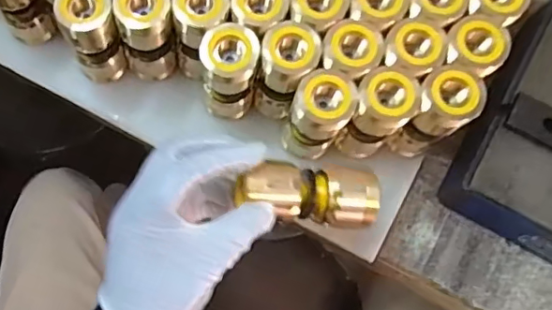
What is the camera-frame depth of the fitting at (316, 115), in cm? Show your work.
Edges: (340, 74), (295, 156)
Real size across the view ~ 7.0 cm
Size in pixels = sqrt((340 - 295)**2 + (156 - 74)**2) = 94 px
Focal length ~ 540 px
Depth = focal length * real size / size in pixels = 540 * 7.0 / 94 = 40.2 cm
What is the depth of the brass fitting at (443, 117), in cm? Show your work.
Edges: (461, 68), (411, 157)
Real size across the view ~ 7.7 cm
Size in pixels = sqrt((461 - 411)**2 + (157 - 68)**2) = 102 px
Depth = focal length * real size / size in pixels = 540 * 7.7 / 102 = 40.8 cm
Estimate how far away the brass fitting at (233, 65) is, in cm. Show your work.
Edges: (235, 23), (218, 117)
Real size across the view ~ 7.3 cm
Size in pixels = sqrt((235 - 218)**2 + (117 - 23)**2) = 96 px
Depth = focal length * real size / size in pixels = 540 * 7.3 / 96 = 41.1 cm
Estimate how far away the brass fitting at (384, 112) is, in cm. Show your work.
Edges: (393, 68), (357, 158)
Real size across the view ~ 7.3 cm
Size in pixels = sqrt((393 - 357)**2 + (158 - 68)**2) = 97 px
Depth = focal length * real size / size in pixels = 540 * 7.3 / 97 = 40.6 cm
